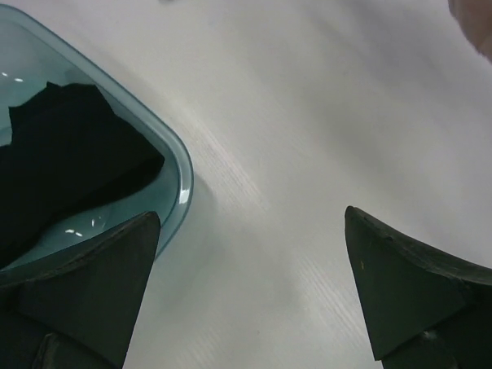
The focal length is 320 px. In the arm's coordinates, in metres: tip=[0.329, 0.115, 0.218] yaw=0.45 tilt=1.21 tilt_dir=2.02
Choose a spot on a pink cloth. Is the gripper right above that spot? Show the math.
Pink cloth: pixel (484, 4)
Going straight down, the gripper lands at: (260, 256)
Offset right in the image ≈ 0.174 m
Offset up in the image ≈ 0.166 m
Image right, in the arm's axes = (cos(yaw), sin(yaw)) = (cos(0.45), sin(0.45)) = (0.900, 0.435)
Image up, in the arm's axes = (-sin(yaw), cos(yaw)) = (-0.435, 0.900)
Move = offset right × image right + offset up × image up = 0.174 × (0.900, 0.435) + 0.166 × (-0.435, 0.900) = (0.084, 0.225) m
Goal = tip + move = (0.329, 0.115) + (0.084, 0.225) = (0.413, 0.340) m
Distance to move = √(0.084² + 0.225²) = 0.240 m
Lined up (within 0.02 m)? 0.240 ≥ 0.02, so no
